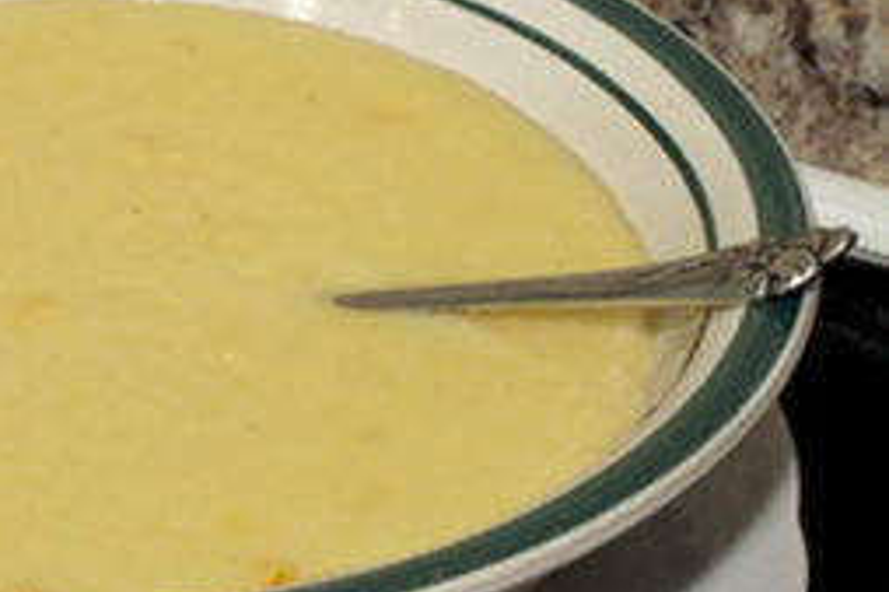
**Which sits further from the lens, the surface at column 845, row 362 or the metal spoon near column 645, row 281?**
The surface at column 845, row 362 is farther.

**Taking depth into account, what's the distance between the surface at column 845, row 362 and the metal spoon near column 645, row 281 in inches?**
Straight line: 4.4 inches.

**distance the surface at column 519, row 390 and the surface at column 712, row 394
Use inches.**
Approximately 1.9 inches.

**depth from camera for the surface at column 519, row 390
Use inches.**
Estimated at 21.2 inches.

**Do you think the surface at column 204, row 103 or the surface at column 712, row 394 is closer to the camera?**
The surface at column 712, row 394 sits closer.

